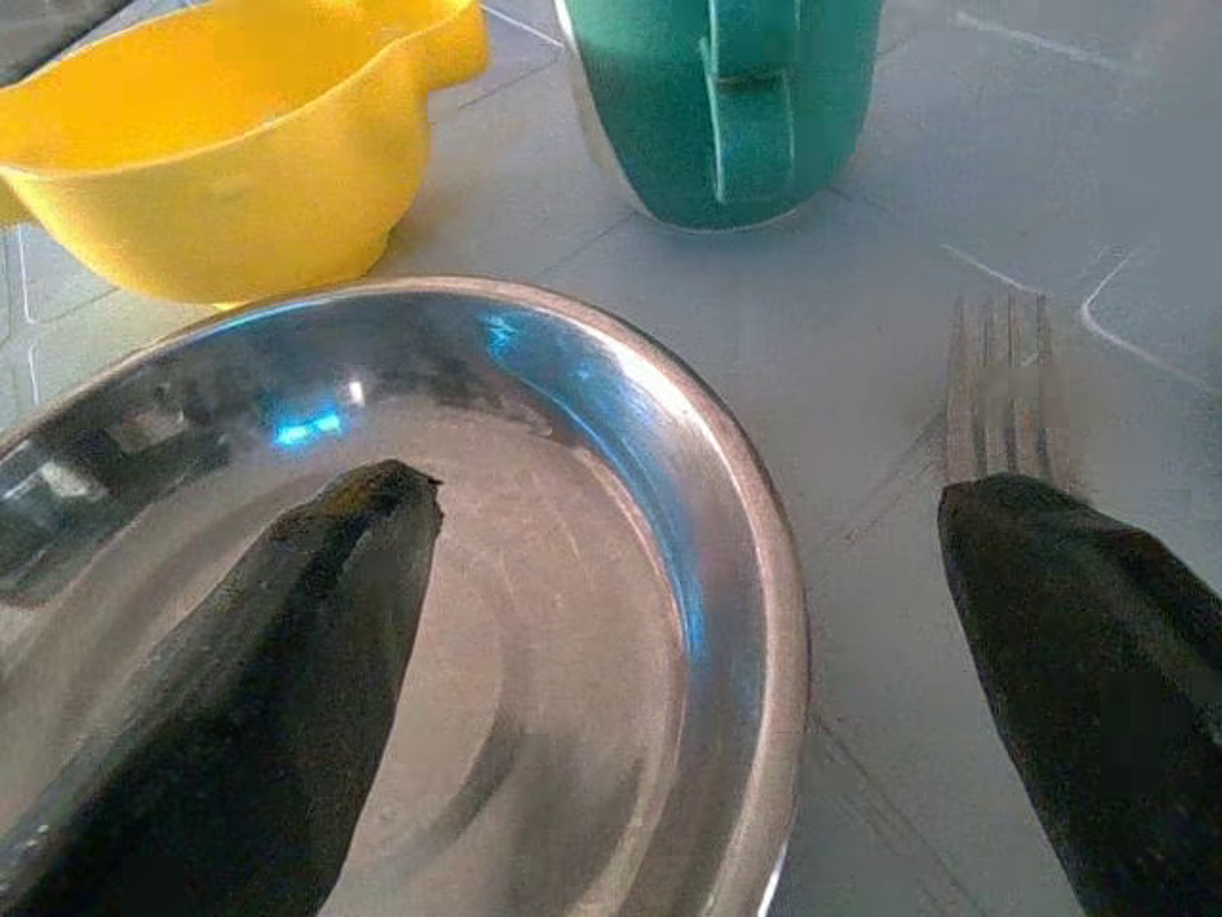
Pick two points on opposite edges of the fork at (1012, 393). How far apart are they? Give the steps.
Actual span ≈ 2.2 cm
Edge pixels: (948, 393), (1056, 393)
Span in pixels = 1056 − 948 = 108 px
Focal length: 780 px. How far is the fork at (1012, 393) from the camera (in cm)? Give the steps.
Distance from the camera = focal length × actual span / span in pixels = 780 × 2.2 / 108 = 15.9 cm
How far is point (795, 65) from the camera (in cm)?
15.5
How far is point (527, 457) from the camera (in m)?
0.161
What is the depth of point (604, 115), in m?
0.181
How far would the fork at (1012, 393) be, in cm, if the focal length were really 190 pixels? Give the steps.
Distance from the camera = focal length × actual span / span in pixels = 190 × 2.2 / 108 = 3.9 cm
